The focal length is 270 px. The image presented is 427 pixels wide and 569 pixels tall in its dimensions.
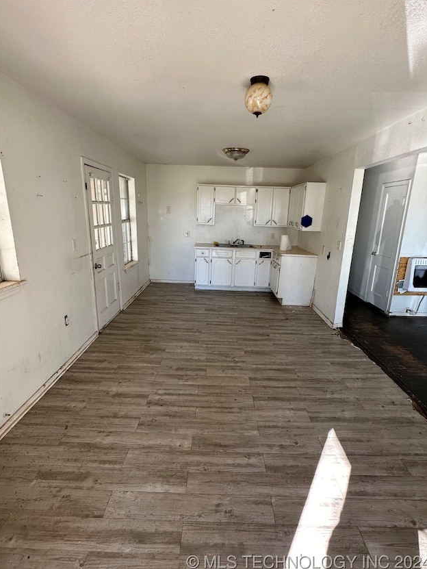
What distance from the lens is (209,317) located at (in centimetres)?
429

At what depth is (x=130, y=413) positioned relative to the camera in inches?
86.6

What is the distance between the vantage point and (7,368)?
2.02 m

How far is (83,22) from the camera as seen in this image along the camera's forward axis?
55.3 inches

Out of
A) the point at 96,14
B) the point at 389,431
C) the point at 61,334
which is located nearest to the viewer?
the point at 96,14

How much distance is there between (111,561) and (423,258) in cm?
504

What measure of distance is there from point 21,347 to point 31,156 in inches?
61.6

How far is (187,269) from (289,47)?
190 inches

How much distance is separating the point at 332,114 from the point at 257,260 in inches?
124

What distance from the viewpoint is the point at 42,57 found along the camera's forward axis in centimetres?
172

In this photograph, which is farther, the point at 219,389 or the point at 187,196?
the point at 187,196

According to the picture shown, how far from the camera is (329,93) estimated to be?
83.2 inches

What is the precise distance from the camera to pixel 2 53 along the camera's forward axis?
1698 millimetres

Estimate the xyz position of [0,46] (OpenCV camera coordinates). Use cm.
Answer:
(-126, -141, 163)

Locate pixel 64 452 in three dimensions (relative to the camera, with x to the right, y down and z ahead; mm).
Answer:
(-1013, 1142, 1837)

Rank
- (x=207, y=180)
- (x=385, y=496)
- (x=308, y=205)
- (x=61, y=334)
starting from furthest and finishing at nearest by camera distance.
(x=207, y=180), (x=308, y=205), (x=61, y=334), (x=385, y=496)

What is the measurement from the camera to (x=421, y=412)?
2.30 m

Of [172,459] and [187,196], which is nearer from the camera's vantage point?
[172,459]

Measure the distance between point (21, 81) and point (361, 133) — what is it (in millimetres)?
3321

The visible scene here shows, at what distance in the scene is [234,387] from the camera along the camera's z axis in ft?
8.46

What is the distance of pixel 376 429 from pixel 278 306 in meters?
2.89

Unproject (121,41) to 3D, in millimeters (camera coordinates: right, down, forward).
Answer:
(-522, -1377, 1553)

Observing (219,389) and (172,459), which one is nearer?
(172,459)
